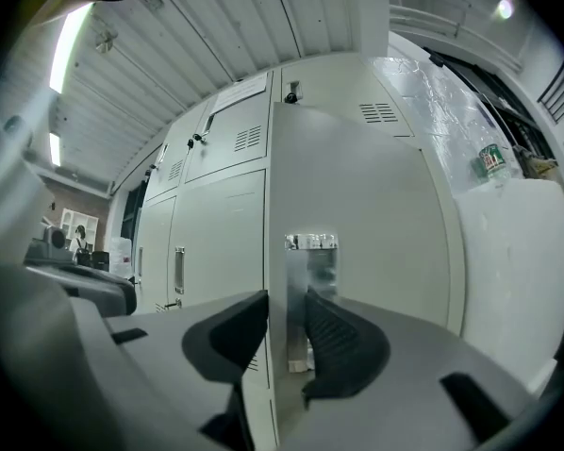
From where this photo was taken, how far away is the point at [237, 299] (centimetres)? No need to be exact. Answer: 9 centimetres
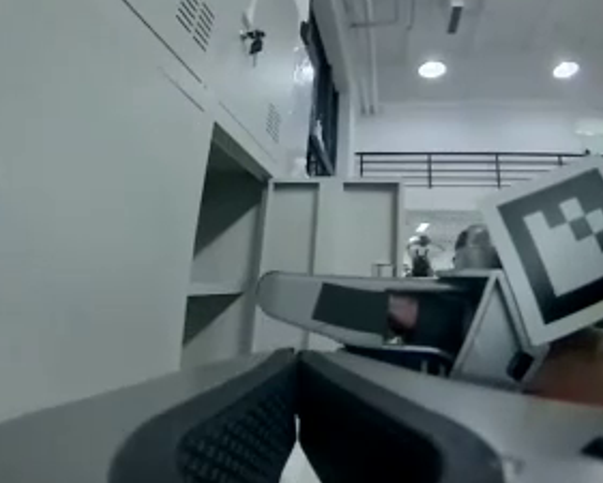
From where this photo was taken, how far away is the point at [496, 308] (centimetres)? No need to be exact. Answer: 12 centimetres
